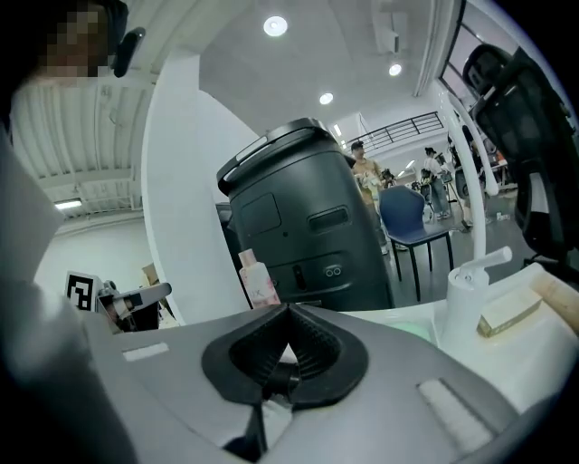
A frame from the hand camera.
(1) The spot at 229,308 closer than 19 centimetres to the lens?
A) Yes
B) No
Solution: B
(2) Are the camera and the spot at 312,147 separated by more than 70 centimetres?
A) No
B) Yes
Solution: A
(3) From the camera's point of view, is the dark bin seen at 308,227 more than 70 centimetres away?
A) No
B) Yes
Solution: A
(4) Give the depth of the spot at 270,243 relative to the camera.
A) 22.0 centimetres
B) 47.4 centimetres
Solution: B
(5) Where along the depth axis is the spot at 234,188, counting from the camera?
A) 52.2 centimetres
B) 76.3 centimetres
C) 111.6 centimetres
D) 163.2 centimetres
Solution: A
